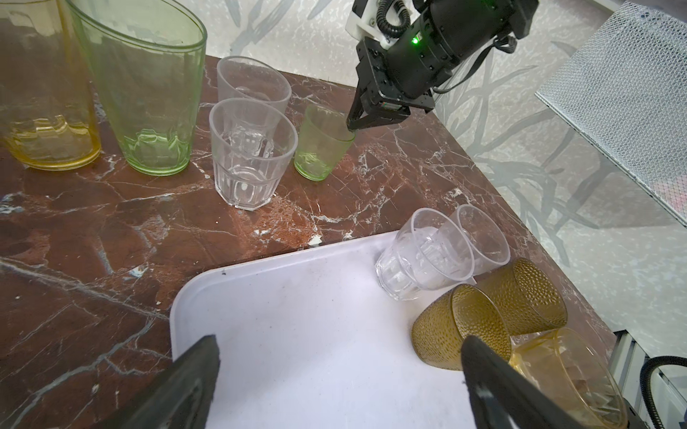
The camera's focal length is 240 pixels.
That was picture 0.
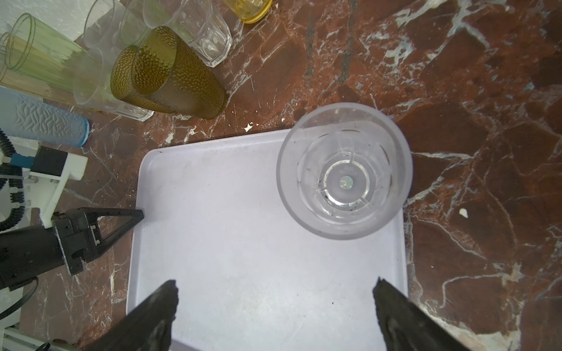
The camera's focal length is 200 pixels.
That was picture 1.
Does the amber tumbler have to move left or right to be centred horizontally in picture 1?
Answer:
right
